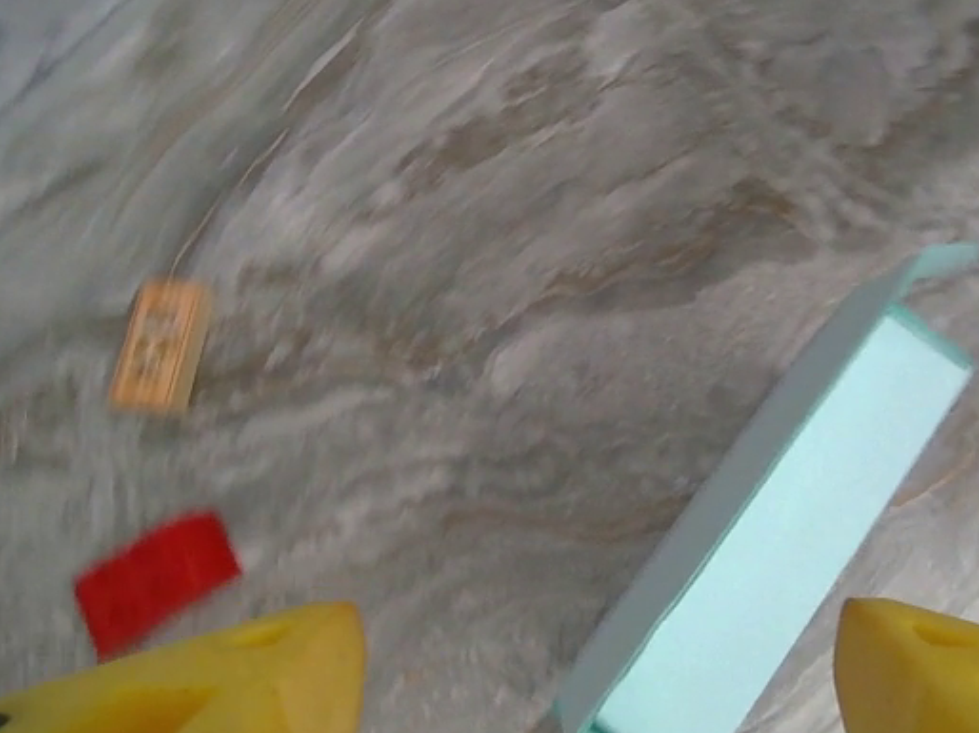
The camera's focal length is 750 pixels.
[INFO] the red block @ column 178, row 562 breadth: 3.3 cm
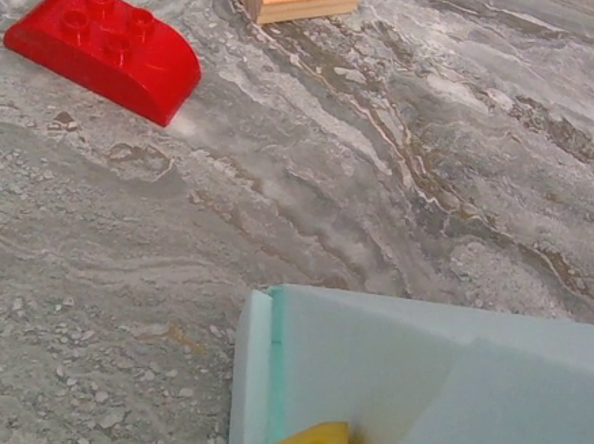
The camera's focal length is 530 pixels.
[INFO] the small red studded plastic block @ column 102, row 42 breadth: 3.6 cm
